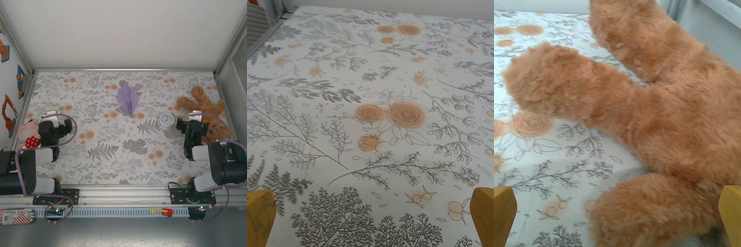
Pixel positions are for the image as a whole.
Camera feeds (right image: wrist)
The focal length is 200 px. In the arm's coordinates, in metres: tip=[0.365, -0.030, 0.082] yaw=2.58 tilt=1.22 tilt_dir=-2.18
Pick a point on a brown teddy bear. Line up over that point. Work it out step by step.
Brown teddy bear: pixel (673, 128)
Spot straight below the gripper: (609, 224)
Offset right in the picture ≈ 0.042 m
Offset up in the picture ≈ 0.056 m
Picture right, in the arm's axes = (cos(yaw), sin(yaw)) = (cos(2.58), sin(2.58)) = (-0.846, 0.533)
Picture up, in the arm's axes = (-sin(yaw), cos(yaw)) = (-0.533, -0.846)
Move = offset right * picture right + offset up * picture up = 0.042 * (-0.846, 0.533) + 0.056 * (-0.533, -0.846) = (-0.065, -0.025) m
New position = tip + move = (0.365, -0.030) + (-0.065, -0.025) = (0.300, -0.055) m
Length of the move = sqrt((-0.065)^2 + (-0.025)^2) = 0.070 m
Lined up already (within 0.02 m)? 0.070 >= 0.02, so no
